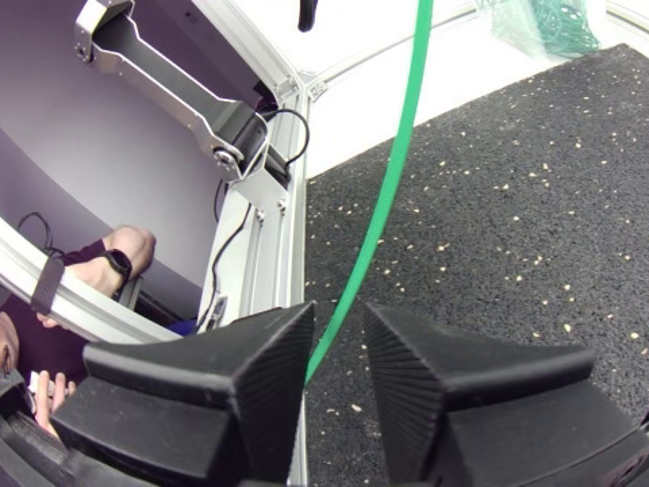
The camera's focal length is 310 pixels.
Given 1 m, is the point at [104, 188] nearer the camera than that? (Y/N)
N.

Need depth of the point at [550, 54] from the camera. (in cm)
Close to 28.4 cm.

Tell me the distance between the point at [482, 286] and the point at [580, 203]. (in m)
approx 0.122 m

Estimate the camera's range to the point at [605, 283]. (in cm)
Somewhere near 16.0 cm.

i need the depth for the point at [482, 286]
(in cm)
Roughly 22.9 cm from the viewpoint.

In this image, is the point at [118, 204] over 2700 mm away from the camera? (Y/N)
N.

